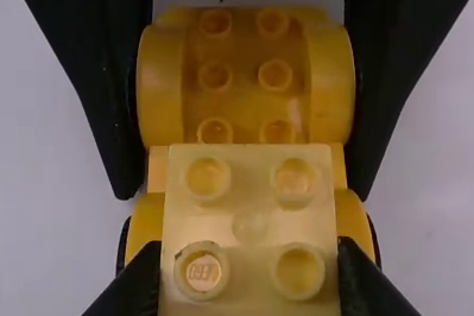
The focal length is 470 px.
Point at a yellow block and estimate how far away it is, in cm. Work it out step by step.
Position in the image: (250, 273)
Opposite edges: (162, 259), (335, 259)
Size in pixels = 335 − 162 = 173 px
True size ≈ 3.1 cm
Distance from the camera = focal length × true size / size in pixels = 470 × 3.1 / 173 = 8.4 cm
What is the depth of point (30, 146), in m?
0.142
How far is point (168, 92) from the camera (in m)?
0.111
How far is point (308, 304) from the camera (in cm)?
7.9
